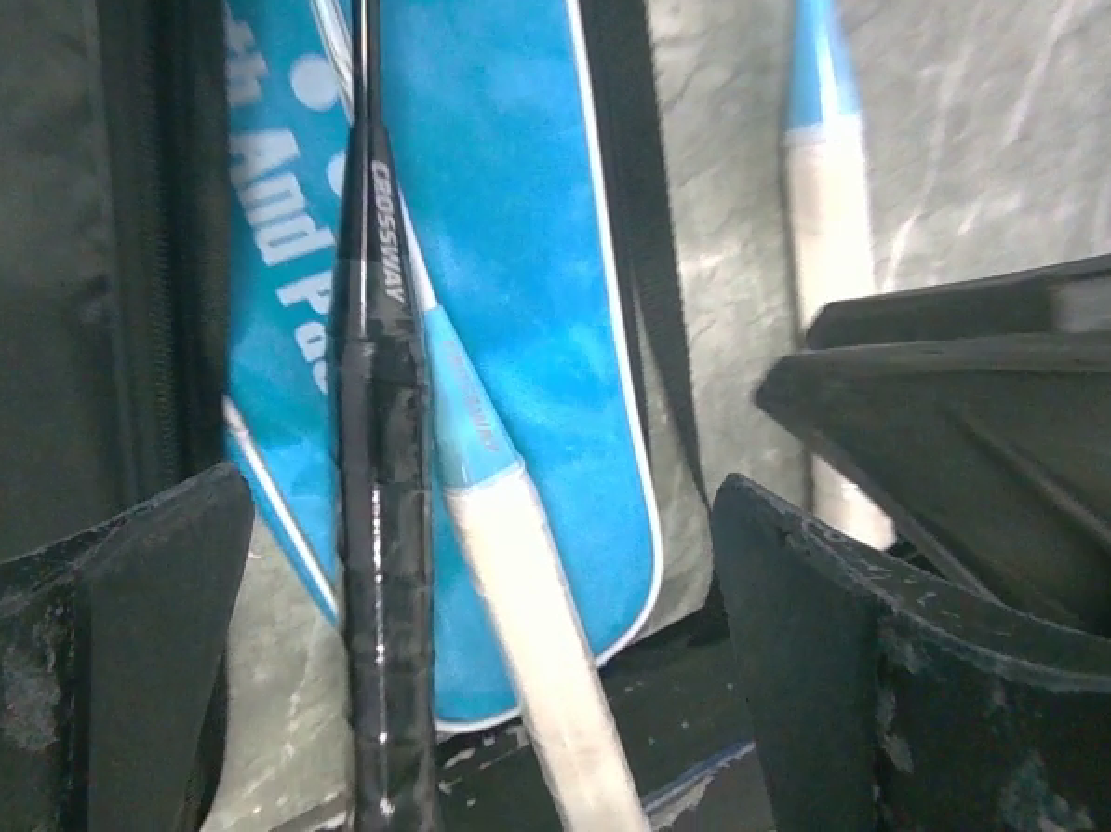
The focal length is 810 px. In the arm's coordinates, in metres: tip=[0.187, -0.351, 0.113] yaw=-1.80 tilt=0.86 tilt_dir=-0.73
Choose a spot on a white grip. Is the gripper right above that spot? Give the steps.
White grip: at (499, 516)
Going straight down, the gripper lands at: (377, 430)
Error right in the image ≈ 0.035 m
Error up in the image ≈ -0.028 m
Image right, in the arm's axes = (cos(yaw), sin(yaw)) = (cos(-1.80), sin(-1.80)) = (-0.227, -0.974)
Image up, in the arm's axes = (-sin(yaw), cos(yaw)) = (0.974, -0.227)
Move = error right * image right + error up * image up = 0.035 * (-0.227, -0.974) + (-0.028) * (0.974, -0.227) = (-0.035, -0.028) m
New position = tip + move = (0.187, -0.351) + (-0.035, -0.028) = (0.152, -0.379) m
Distance to move = sqrt((-0.035)^2 + (-0.028)^2) = 0.045 m
Lined up (within 0.02 m)? 0.045 >= 0.02, so no
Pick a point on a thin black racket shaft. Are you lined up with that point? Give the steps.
Thin black racket shaft: at (378, 371)
Going straight down, the gripper lands at: (377, 430)
Error right in the image ≈ 0.001 m
Error up in the image ≈ 0.015 m
Image right, in the arm's axes = (cos(yaw), sin(yaw)) = (cos(-1.80), sin(-1.80)) = (-0.227, -0.974)
Image up, in the arm's axes = (-sin(yaw), cos(yaw)) = (0.974, -0.227)
Move = error right * image right + error up * image up = 0.001 * (-0.227, -0.974) + 0.015 * (0.974, -0.227) = (0.014, -0.004) m
New position = tip + move = (0.187, -0.351) + (0.014, -0.004) = (0.201, -0.355) m
Distance to move = sqrt(0.014^2 + (-0.004)^2) = 0.015 m
Lined up (within 0.02 m)? 0.015 < 0.02, so yes
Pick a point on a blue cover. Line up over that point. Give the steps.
Blue cover: at (488, 82)
Going straight down, the gripper lands at: (377, 430)
Error right in the image ≈ 0.039 m
Error up in the image ≈ 0.089 m
Image right, in the arm's axes = (cos(yaw), sin(yaw)) = (cos(-1.80), sin(-1.80)) = (-0.227, -0.974)
Image up, in the arm's axes = (-sin(yaw), cos(yaw)) = (0.974, -0.227)
Move = error right * image right + error up * image up = 0.039 * (-0.227, -0.974) + 0.089 * (0.974, -0.227) = (0.078, -0.058) m
New position = tip + move = (0.187, -0.351) + (0.078, -0.058) = (0.265, -0.409) m
Distance to move = sqrt(0.078^2 + (-0.058)^2) = 0.097 m
Lined up before moving (within 0.02 m)? 0.097 >= 0.02, so no
